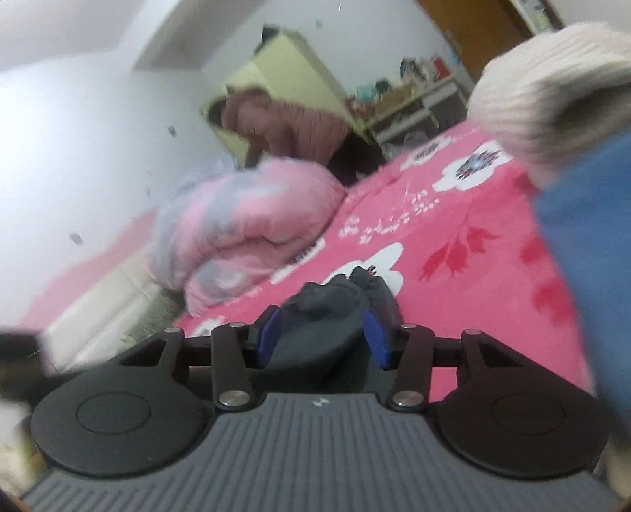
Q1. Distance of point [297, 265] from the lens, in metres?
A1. 0.855 m.

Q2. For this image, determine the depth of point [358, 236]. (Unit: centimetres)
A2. 72.7 cm.

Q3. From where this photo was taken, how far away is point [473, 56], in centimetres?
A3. 159.7 cm.

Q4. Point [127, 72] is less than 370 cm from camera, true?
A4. Yes.

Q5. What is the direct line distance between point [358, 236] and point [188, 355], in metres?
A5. 0.663 m.

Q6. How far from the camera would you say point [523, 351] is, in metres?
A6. 0.203 m.

